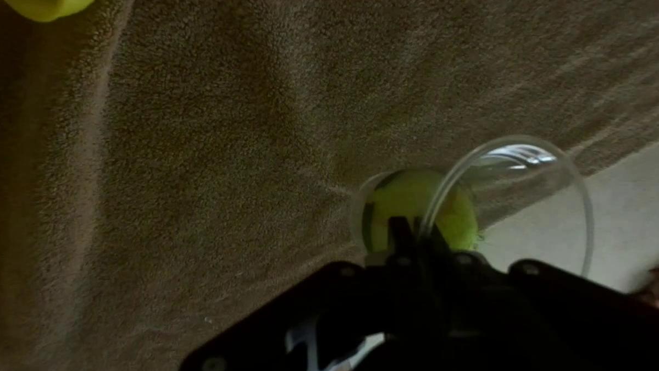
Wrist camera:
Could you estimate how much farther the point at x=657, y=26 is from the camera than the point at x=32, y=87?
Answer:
About 9.9 cm
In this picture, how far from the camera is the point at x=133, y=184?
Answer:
About 36.6 cm
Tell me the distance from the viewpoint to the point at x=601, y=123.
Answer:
About 46.3 cm
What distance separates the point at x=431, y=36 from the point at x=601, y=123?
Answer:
About 26.7 cm
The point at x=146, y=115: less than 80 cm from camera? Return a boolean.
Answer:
True
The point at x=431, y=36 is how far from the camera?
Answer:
About 33.9 cm
